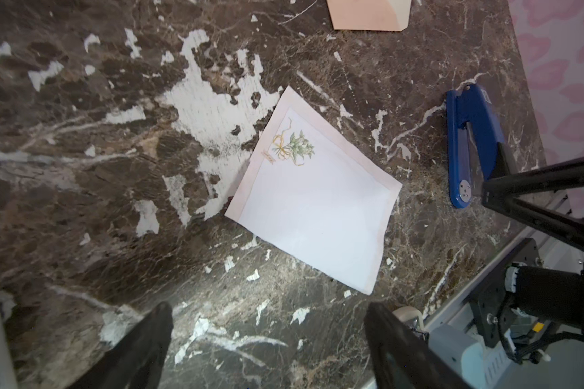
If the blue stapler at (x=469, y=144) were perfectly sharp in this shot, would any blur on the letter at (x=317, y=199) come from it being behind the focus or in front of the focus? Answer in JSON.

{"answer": "in front of the focus"}

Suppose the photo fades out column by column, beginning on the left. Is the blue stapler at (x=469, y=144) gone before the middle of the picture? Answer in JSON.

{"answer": "no"}

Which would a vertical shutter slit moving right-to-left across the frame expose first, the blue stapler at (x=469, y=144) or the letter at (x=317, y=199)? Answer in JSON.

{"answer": "the blue stapler"}

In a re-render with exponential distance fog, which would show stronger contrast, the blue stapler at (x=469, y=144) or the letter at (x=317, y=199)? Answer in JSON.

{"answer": "the letter"}

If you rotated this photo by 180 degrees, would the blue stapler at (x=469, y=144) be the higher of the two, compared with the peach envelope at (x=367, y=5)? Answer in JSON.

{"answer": "yes"}

